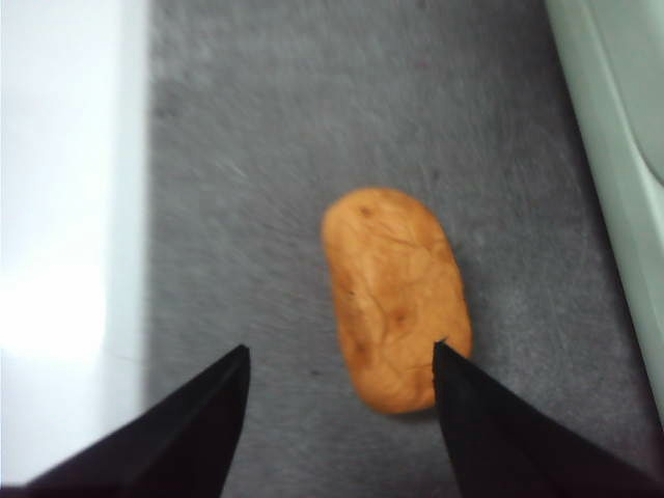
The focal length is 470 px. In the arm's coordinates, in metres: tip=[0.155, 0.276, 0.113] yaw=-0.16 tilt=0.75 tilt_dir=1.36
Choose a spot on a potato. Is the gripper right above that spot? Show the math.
Potato: at (394, 296)
Going straight down, the gripper lands at: (331, 388)
Error right in the image ≈ 0.021 m
Error up in the image ≈ 0.028 m
Image right, in the arm's axes = (cos(yaw), sin(yaw)) = (cos(-0.16), sin(-0.16)) = (0.987, -0.159)
Image up, in the arm's axes = (-sin(yaw), cos(yaw)) = (0.159, 0.987)
Move = error right × image right + error up × image up = 0.021 × (0.987, -0.159) + 0.028 × (0.159, 0.987) = (0.025, 0.024) m
Goal = tip + move = (0.155, 0.276) + (0.025, 0.024) = (0.180, 0.300) m
Distance to move = √(0.025² + 0.024²) = 0.035 m
Lined up (within 0.02 m)? 0.035 ≥ 0.02, so no
